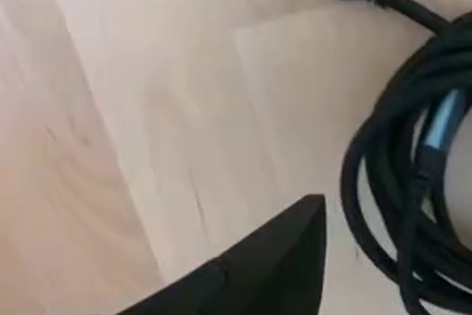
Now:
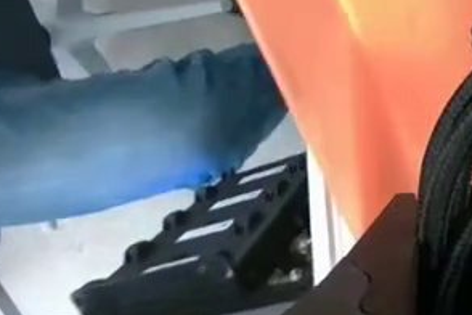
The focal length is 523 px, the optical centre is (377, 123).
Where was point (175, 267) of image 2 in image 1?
out of view
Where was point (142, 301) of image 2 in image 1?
out of view
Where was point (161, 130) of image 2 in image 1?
out of view
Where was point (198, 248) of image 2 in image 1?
out of view
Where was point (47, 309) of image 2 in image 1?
out of view
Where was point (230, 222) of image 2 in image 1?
out of view
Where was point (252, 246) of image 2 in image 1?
out of view
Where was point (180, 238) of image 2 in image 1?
out of view
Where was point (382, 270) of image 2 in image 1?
on the gripper
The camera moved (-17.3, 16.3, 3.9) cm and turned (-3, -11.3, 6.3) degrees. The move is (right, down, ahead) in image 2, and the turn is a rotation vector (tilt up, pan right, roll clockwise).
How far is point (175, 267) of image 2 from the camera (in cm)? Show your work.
In image 1: out of view, so can't triangulate
Depth ≈ 29.7 cm
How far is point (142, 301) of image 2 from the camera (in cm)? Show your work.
In image 1: out of view, so can't triangulate
Depth ≈ 29.7 cm
